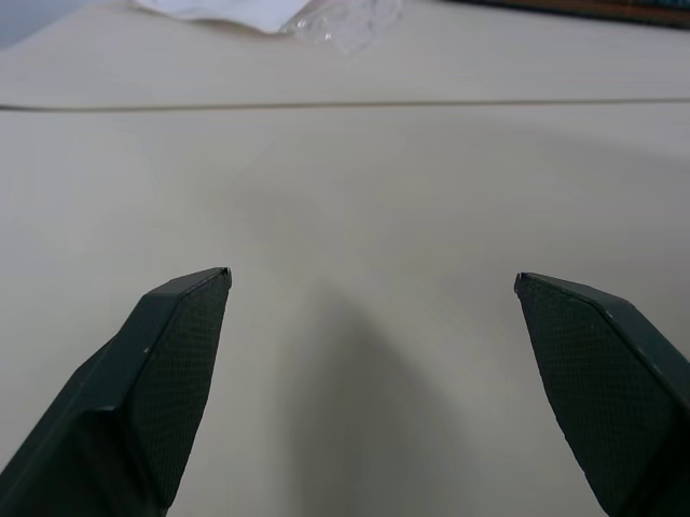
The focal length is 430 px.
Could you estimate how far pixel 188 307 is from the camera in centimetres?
7.5

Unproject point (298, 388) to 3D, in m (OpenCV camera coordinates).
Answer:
(-0.013, 0.036, 0.120)

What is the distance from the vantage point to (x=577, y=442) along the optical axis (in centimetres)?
7.4

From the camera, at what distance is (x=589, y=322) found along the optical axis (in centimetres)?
7.3

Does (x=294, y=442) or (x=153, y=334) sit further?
(x=294, y=442)

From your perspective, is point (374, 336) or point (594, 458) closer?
point (594, 458)

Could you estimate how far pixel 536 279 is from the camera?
3.65 inches

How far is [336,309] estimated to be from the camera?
0.143 meters

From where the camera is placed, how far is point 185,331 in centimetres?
7.3

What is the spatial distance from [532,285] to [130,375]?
0.263 feet

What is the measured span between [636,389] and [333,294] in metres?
0.098

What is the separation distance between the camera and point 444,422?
4.28 inches

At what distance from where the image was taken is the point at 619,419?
0.065 meters

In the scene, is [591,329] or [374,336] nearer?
[591,329]

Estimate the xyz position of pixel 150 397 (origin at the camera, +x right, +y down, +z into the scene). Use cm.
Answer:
(-2.8, 2.0, 6.2)

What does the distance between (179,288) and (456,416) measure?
0.076 meters

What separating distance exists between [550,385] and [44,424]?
8.6 centimetres

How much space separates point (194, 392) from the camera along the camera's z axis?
7.6cm

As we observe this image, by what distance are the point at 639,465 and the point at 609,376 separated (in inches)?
0.51

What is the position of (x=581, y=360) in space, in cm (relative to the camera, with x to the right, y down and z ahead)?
(4.2, 1.8, 7.4)

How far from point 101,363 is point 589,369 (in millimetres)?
78
